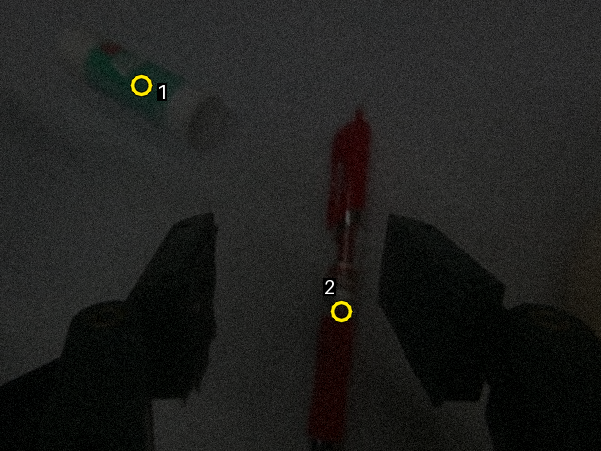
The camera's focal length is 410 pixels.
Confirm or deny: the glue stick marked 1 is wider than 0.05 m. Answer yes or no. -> No
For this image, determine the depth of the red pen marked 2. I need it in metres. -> 0.143 m
